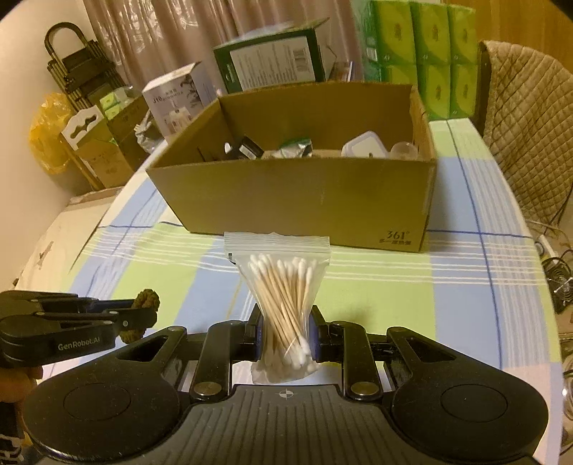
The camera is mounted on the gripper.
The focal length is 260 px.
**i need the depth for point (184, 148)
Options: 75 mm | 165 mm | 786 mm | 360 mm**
360 mm

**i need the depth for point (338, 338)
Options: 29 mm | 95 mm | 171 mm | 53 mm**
95 mm

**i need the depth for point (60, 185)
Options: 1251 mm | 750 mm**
1251 mm

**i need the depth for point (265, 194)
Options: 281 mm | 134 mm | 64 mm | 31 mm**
281 mm

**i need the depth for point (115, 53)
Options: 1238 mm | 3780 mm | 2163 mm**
1238 mm

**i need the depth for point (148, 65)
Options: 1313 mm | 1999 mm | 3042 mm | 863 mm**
1313 mm

